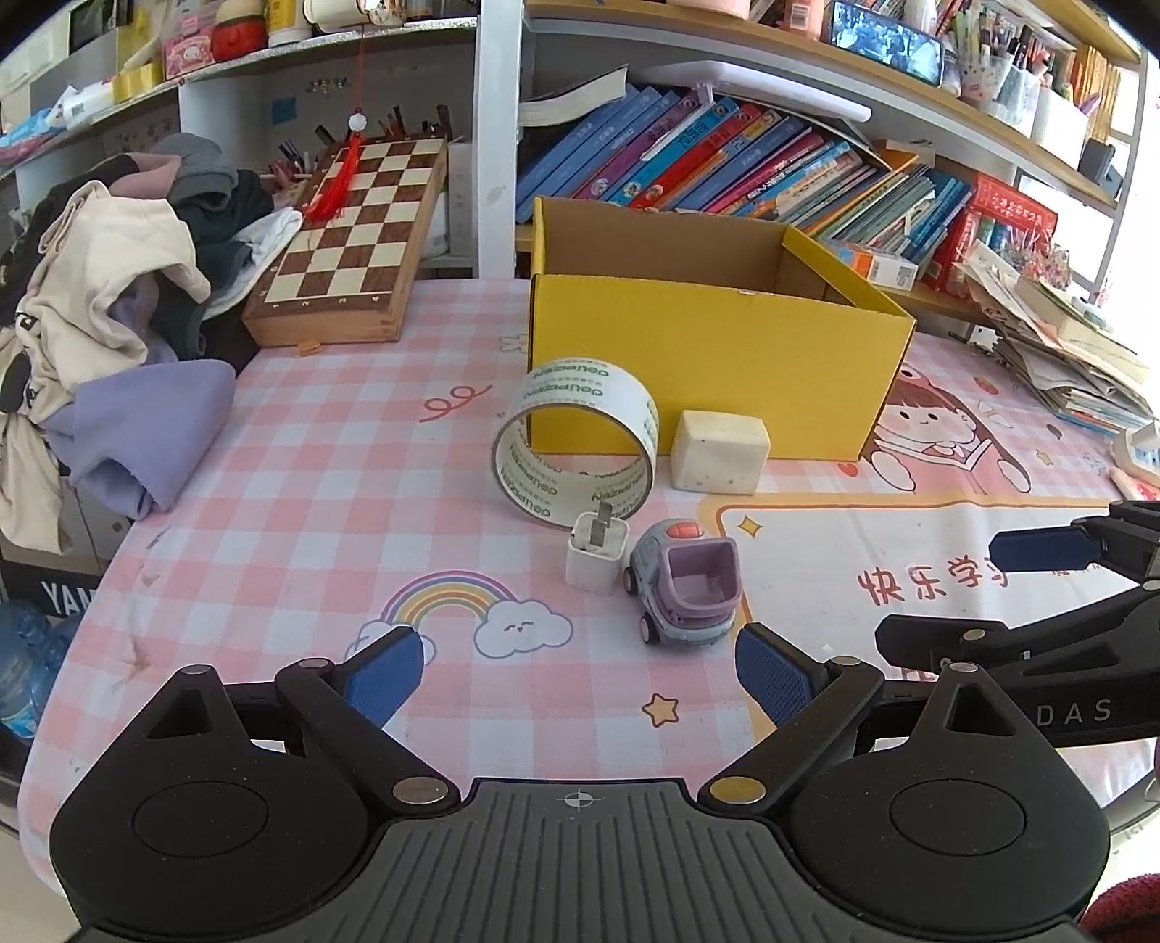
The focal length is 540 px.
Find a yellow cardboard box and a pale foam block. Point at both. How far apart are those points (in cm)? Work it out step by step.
Yellow cardboard box: at (723, 313), depth ≈ 27.7 cm
Pale foam block: at (718, 450), depth ≈ 30.5 cm
Gap across the image ≈ 7.4 cm
Depth gap = 30.5 - 27.7 = 2.8 cm
Distance = sqrt(gap across the image^2 + depth gap^2) = sqrt(7.4^2 + 2.8^2) = 7.9 cm
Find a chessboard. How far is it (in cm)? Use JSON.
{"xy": [340, 283], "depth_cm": 40.9}
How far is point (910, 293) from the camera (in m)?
0.60
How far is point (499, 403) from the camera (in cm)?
38.1
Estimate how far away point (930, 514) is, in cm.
33.0
